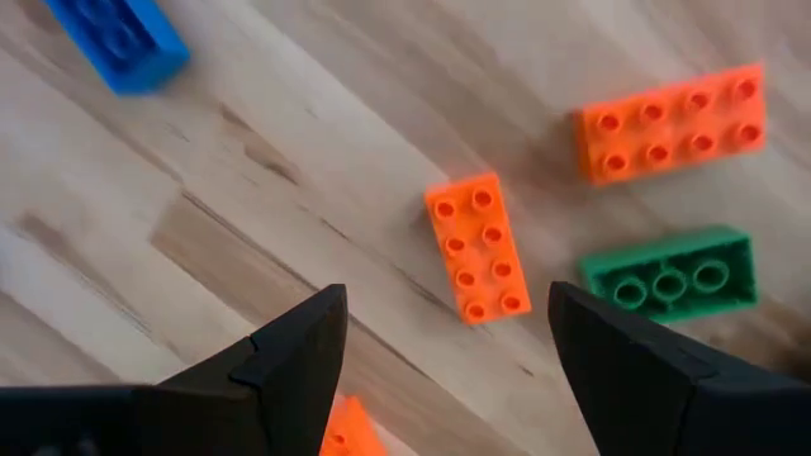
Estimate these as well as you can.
Query: If I add a logo on one half, which half keeps it off the blue block @ column 121, row 46, right or left?
Options: right | left
Result: right
Query: If I exchange the positions of the green block @ column 669, row 269 and the blue block @ column 121, row 46, which way does the green block @ column 669, row 269 travel in this photo, left or right?
Options: right | left
Result: left
Query: Should a hand pushing the green block @ column 669, row 269 toward the gripper rest on its left side, camera's view?
Options: no | yes
Result: no
